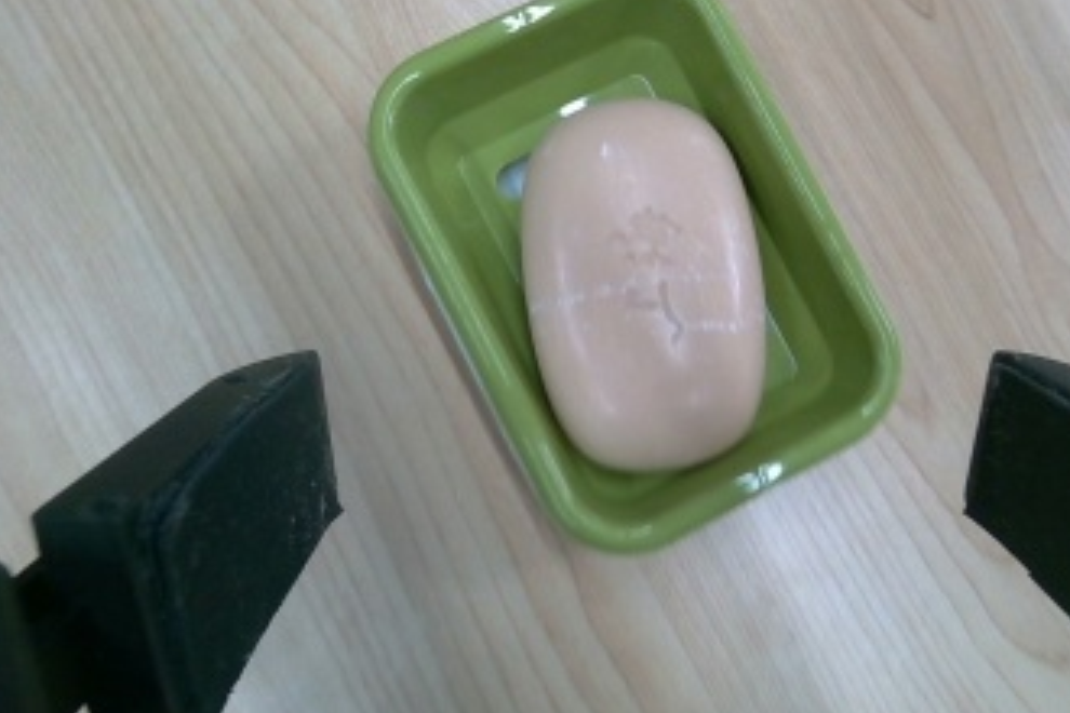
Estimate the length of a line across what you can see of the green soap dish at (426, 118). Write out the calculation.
True span ≈ 9.5 cm
Opposite edges: (457, 341), (808, 166)
Span in pixels = √((808 - 457)² + (341 - 166)²) = 392 px
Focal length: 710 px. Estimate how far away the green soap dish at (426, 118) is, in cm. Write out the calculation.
Distance = focal length × true span / span in pixels = 710 × 9.5 / 392 = 17.2 cm
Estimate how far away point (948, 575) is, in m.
0.200
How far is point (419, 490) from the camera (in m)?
0.194
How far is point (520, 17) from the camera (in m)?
0.168
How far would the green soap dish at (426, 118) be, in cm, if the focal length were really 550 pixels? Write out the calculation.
Distance = focal length × true span / span in pixels = 550 × 9.5 / 392 = 13.3 cm
